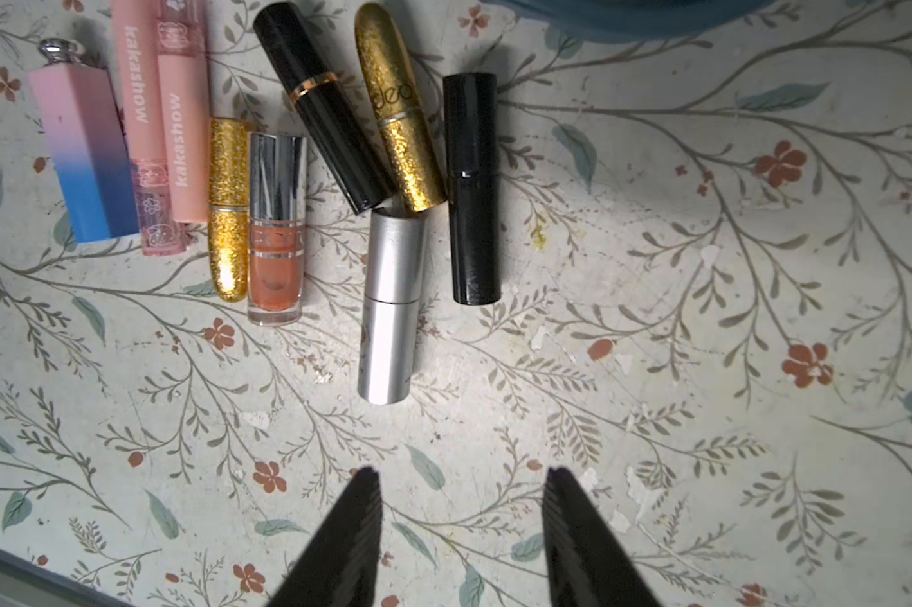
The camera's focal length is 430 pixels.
Input: Pushed sideways the long way to the frame's border, which border does the lipstick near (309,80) hit, right or left?
Output: right
Input: Would the left arm have the shorter reach to the lipstick, if arms stood at the photo's left and right edges?
Output: yes
